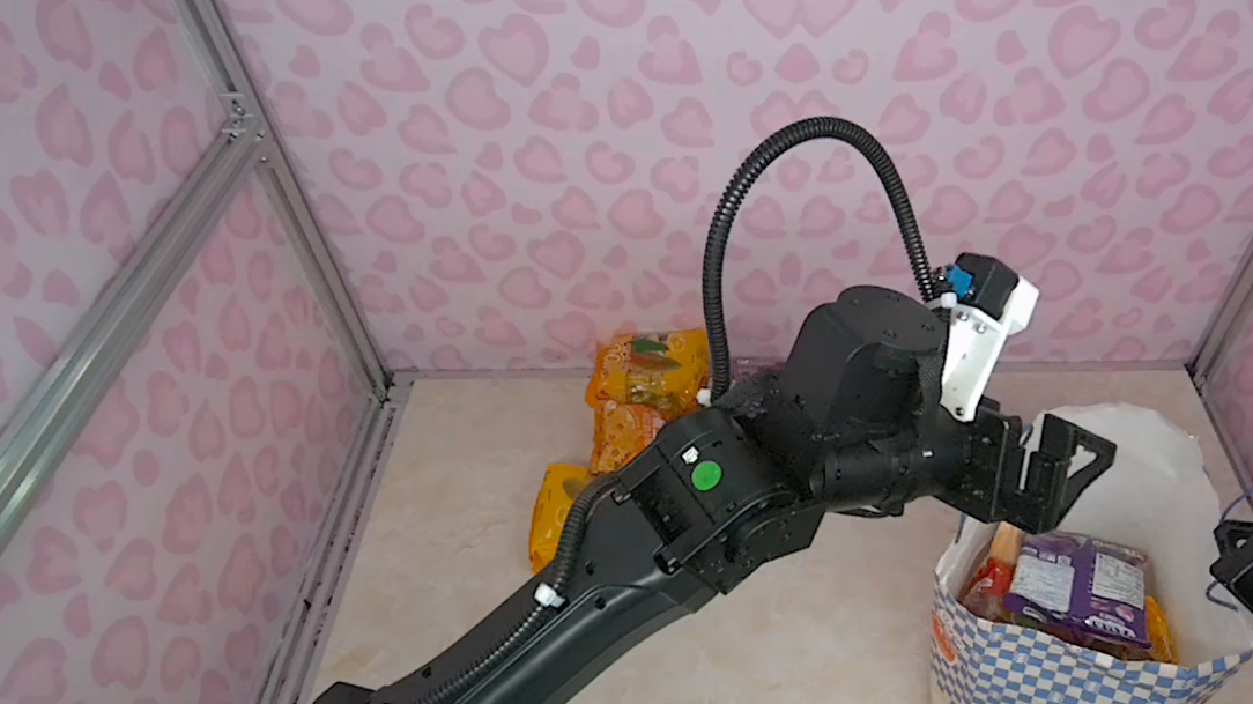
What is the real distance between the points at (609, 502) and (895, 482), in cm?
15.9
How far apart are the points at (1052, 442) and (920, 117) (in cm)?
63.2
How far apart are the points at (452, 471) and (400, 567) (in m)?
0.143
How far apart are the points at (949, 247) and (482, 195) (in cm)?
59.0
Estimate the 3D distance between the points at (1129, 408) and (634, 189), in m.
0.614
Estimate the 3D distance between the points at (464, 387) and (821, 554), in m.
0.565
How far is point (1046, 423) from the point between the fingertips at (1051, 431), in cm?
9.4
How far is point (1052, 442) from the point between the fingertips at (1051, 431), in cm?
9.6
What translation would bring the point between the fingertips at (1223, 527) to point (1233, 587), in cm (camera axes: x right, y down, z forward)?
-4.8, 3.1, -9.9
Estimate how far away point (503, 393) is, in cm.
120.9
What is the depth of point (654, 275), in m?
1.142
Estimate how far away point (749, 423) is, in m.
0.466
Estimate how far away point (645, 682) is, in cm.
93.5
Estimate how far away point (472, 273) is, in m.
1.127
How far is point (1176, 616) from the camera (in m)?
0.853
